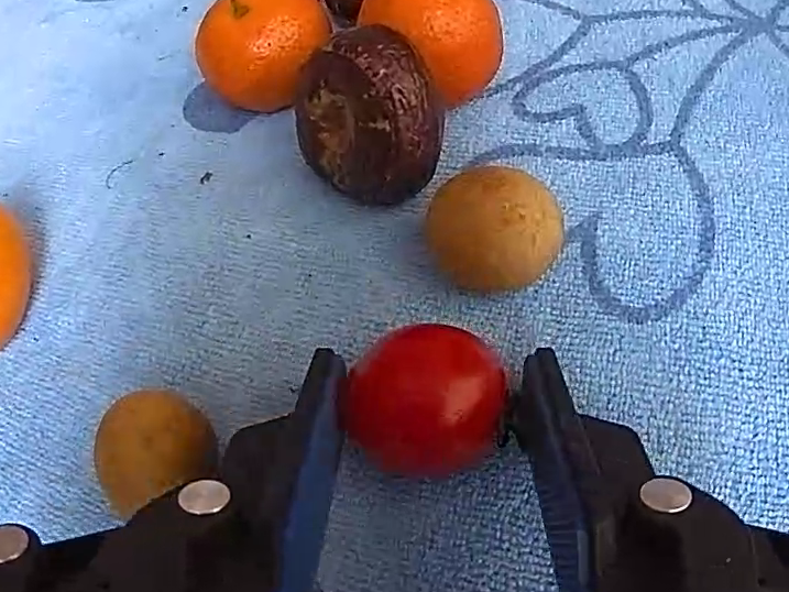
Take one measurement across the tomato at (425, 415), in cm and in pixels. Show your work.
Physical size ~ 2.8 cm
Opposite edges: (418, 477), (436, 323)
Apparent size = sqrt((436 - 418)**2 + (477 - 323)**2) = 155 px
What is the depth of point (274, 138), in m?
0.185
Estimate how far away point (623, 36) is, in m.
0.188
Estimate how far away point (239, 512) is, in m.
0.075
